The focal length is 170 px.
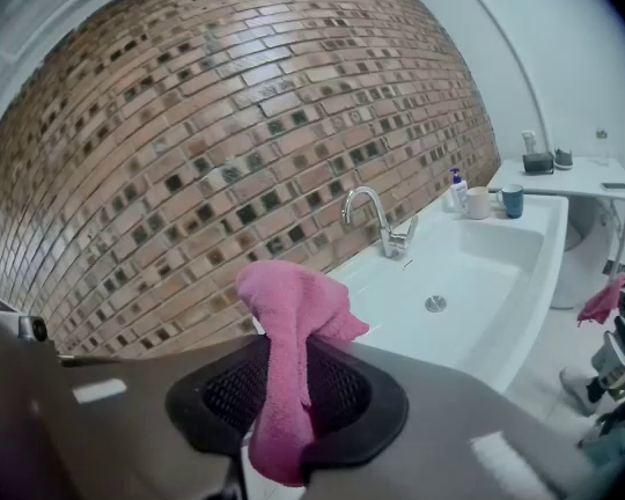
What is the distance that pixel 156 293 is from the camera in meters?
0.40

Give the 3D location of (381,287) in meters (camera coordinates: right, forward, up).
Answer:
(0.192, 0.470, -0.103)

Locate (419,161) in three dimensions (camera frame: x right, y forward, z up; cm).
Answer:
(42.3, 59.8, 34.0)

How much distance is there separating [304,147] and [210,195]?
0.968ft

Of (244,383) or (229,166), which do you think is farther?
(229,166)

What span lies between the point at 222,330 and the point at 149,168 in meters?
0.54

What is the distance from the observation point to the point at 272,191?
0.46m

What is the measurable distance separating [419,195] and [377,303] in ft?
1.54

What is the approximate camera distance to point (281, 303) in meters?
0.10

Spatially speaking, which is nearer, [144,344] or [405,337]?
[405,337]

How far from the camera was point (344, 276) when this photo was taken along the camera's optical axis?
543mm

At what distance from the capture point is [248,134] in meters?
0.40

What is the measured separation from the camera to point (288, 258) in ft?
1.67

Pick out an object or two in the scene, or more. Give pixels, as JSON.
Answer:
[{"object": "pump bottle", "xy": [457, 188]}, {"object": "blue cup", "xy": [510, 199]}, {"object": "white cup", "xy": [478, 201]}]

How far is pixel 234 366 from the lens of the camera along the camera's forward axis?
0.06 meters

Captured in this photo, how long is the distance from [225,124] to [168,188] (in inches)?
9.11

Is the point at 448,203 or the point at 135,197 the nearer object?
the point at 135,197

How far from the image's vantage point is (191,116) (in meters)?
0.34
